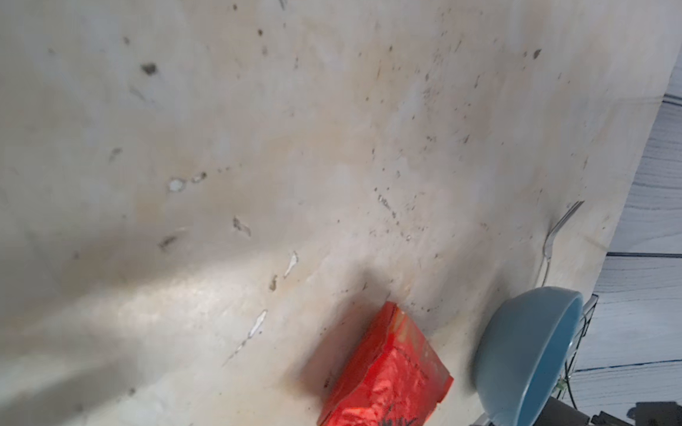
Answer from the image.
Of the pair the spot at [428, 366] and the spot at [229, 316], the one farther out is the spot at [428, 366].
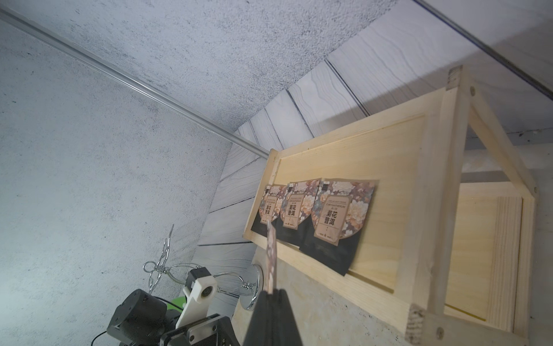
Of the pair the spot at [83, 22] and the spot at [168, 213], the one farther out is the spot at [168, 213].
